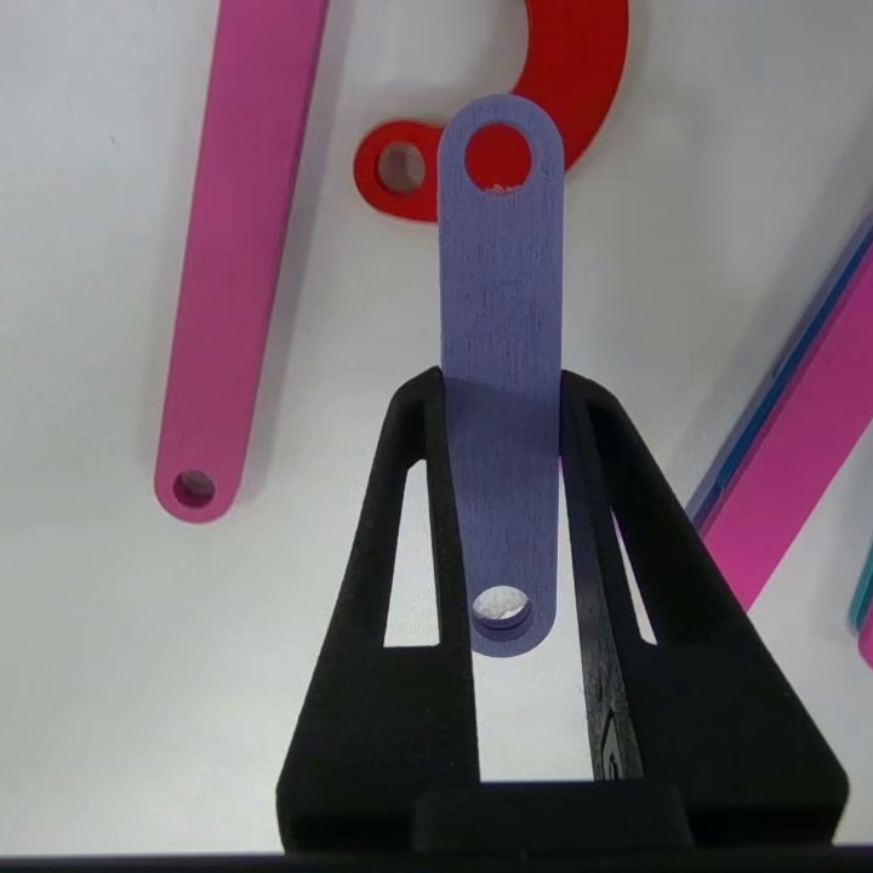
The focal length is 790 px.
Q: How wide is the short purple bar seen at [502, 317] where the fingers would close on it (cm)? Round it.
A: around 2 centimeters
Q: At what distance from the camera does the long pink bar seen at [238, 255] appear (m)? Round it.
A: around 0.15 meters
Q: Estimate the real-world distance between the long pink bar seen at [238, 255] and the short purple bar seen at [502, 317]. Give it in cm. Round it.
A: around 6 centimeters
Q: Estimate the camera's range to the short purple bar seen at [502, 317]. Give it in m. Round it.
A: around 0.12 meters
